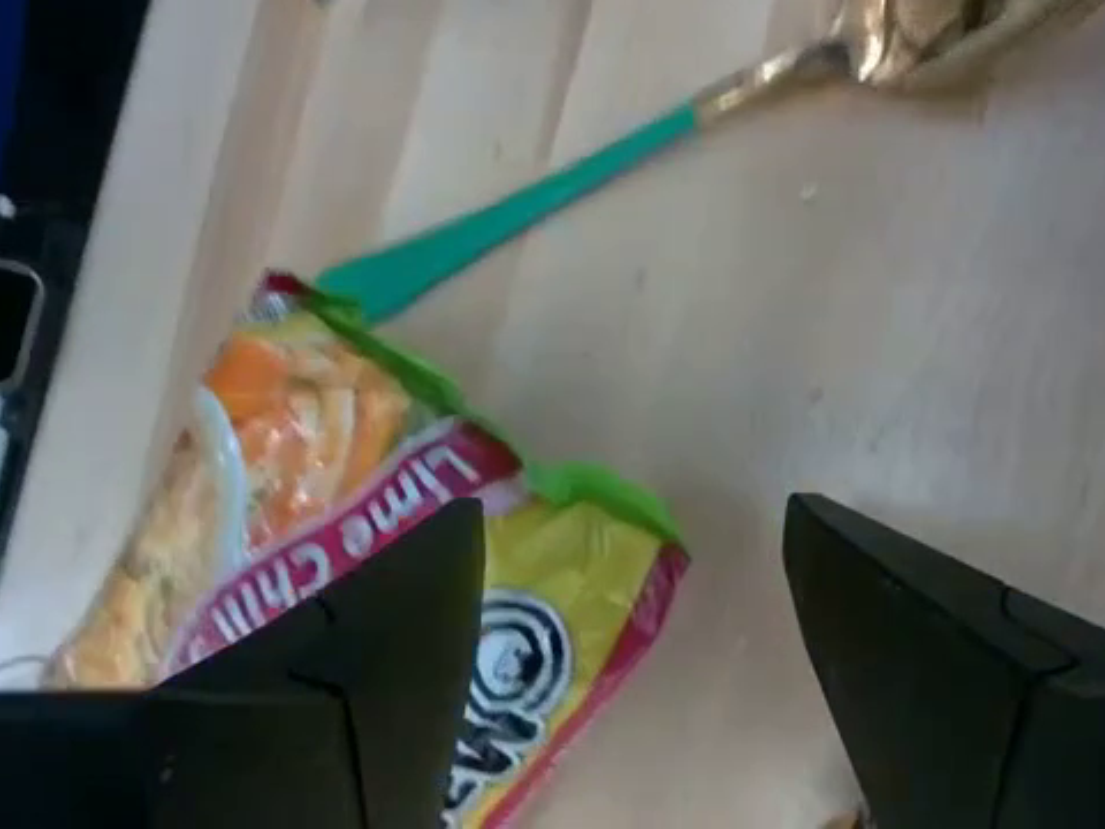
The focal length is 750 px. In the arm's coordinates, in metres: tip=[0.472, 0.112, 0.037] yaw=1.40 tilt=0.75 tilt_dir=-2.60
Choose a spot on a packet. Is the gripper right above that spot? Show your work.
Packet: at (535, 574)
Spot straight below the gripper: (700, 538)
Error right in the picture ~ -0.021 m
Error up in the picture ~ -0.006 m
Picture right, in the arm's axes = (cos(yaw), sin(yaw)) = (cos(1.40), sin(1.40)) = (0.170, 0.985)
Picture up, in the arm's axes = (-sin(yaw), cos(yaw)) = (-0.985, 0.170)
Move = error right * picture right + error up * picture up = -0.021 * (0.170, 0.985) + (-0.006) * (-0.985, 0.170) = (0.002, -0.022) m
Goal = tip + move = (0.472, 0.112) + (0.002, -0.022) = (0.474, 0.090) m
Length of the move = sqrt(0.002**2 + (-0.022)**2) = 0.022 m
Lined up (within 0.02 m)? 0.022 >= 0.02, so no
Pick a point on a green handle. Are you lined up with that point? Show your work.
Green handle: at (535, 208)
Spot straight below the gripper: (700, 538)
Error right in the picture ~ -0.043 m
Error up in the picture ~ 0.074 m
Picture right, in the arm's axes = (cos(yaw), sin(yaw)) = (cos(1.40), sin(1.40)) = (0.170, 0.985)
Picture up, in the arm's axes = (-sin(yaw), cos(yaw)) = (-0.985, 0.170)
Move = error right * picture right + error up * picture up = -0.043 * (0.170, 0.985) + 0.074 * (-0.985, 0.170) = (-0.080, -0.030) m
Goal = tip + move = (0.472, 0.112) + (-0.080, -0.030) = (0.392, 0.082) m
Length of the move = sqrt((-0.080)**2 + (-0.030)**2) = 0.085 m
Lined up (within 0.02 m)? 0.085 >= 0.02, so no
